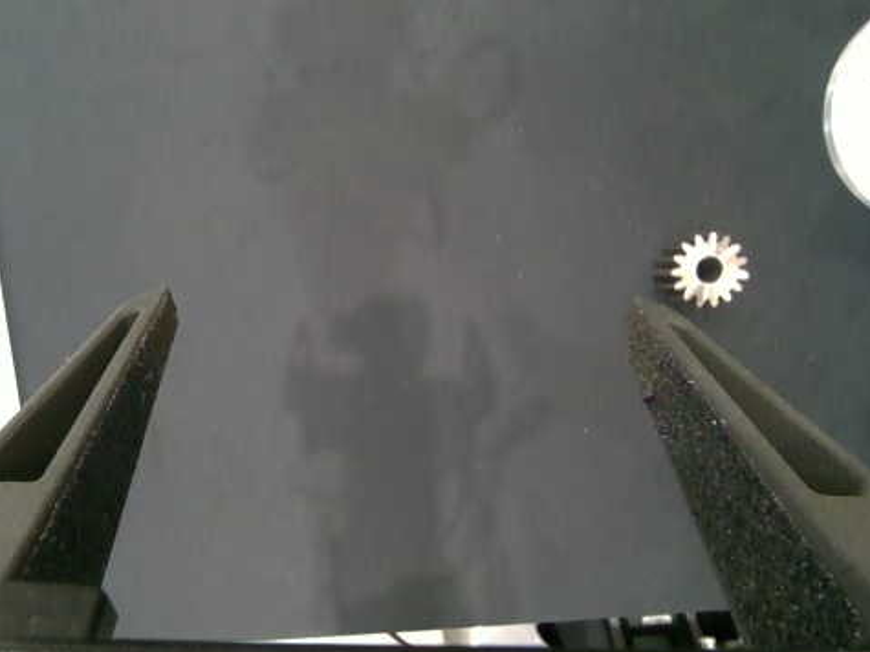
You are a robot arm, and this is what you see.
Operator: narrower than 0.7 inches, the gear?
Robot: no
